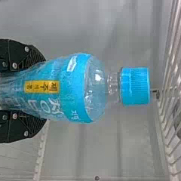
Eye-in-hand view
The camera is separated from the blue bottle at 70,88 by 10.9 centimeters.
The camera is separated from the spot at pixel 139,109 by 39.2 centimeters.
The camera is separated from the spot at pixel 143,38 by 25.3 centimeters.
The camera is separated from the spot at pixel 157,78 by 34.0 centimeters.
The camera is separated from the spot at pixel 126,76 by 11.7 centimeters.
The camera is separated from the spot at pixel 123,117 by 39.6 centimeters.
